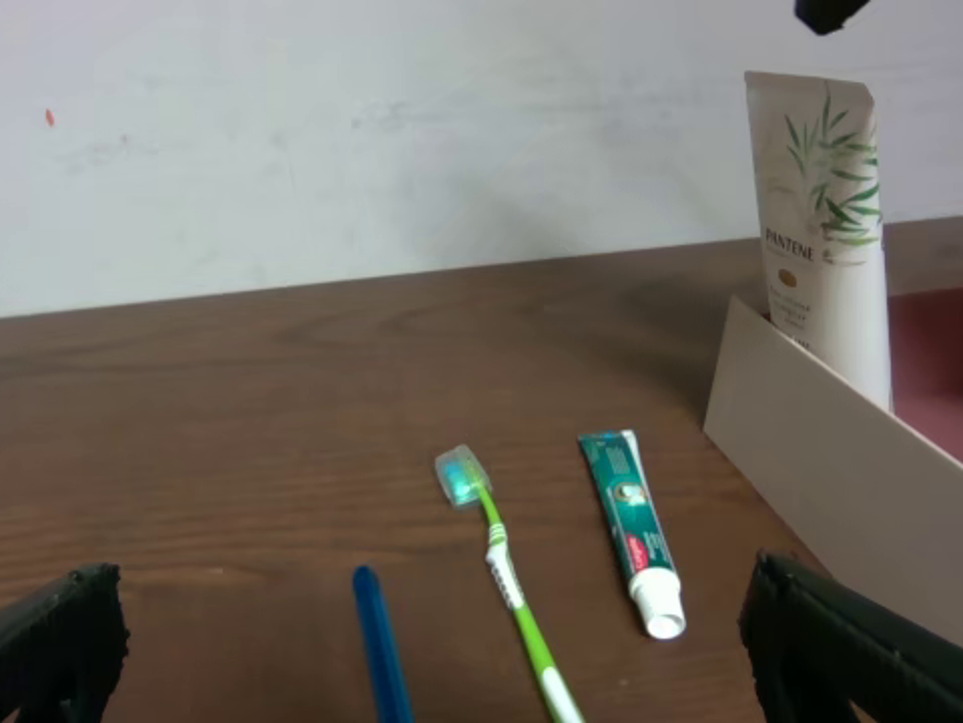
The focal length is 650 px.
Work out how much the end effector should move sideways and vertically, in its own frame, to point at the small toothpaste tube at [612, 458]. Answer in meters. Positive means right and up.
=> 0.105, -0.132
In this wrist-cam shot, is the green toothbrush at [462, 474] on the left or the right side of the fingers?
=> right
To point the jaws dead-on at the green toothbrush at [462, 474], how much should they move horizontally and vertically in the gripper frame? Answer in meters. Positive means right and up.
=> 0.023, -0.143
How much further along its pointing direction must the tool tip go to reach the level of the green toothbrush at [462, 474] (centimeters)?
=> 22.8
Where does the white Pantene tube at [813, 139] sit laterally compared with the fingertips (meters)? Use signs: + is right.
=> 0.167
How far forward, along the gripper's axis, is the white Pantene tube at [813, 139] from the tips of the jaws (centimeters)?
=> 21.9
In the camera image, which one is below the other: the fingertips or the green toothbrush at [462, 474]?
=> the fingertips
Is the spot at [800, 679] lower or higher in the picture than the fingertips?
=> lower
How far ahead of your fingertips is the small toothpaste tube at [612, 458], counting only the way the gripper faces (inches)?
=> 8.9
